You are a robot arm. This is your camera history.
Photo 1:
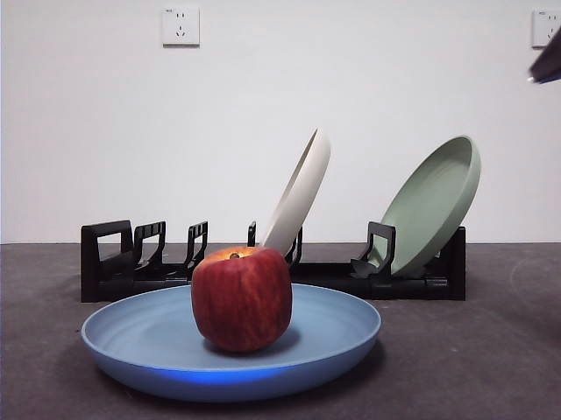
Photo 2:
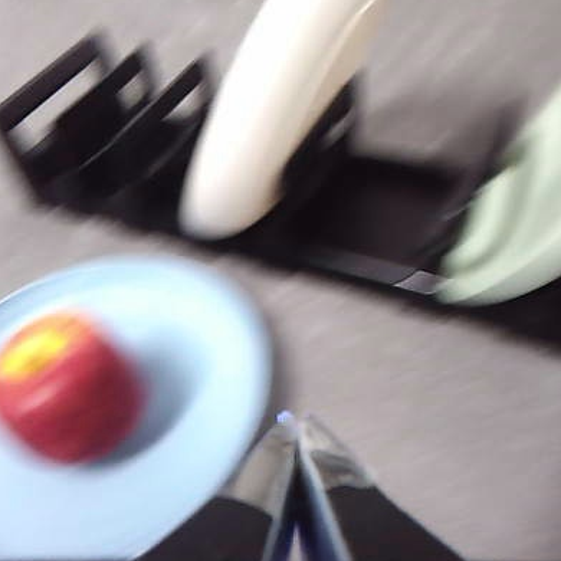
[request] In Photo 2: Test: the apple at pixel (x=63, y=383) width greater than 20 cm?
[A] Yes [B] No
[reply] B
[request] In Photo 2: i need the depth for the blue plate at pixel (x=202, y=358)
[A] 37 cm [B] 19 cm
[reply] A
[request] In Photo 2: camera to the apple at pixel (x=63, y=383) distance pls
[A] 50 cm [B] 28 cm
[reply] B
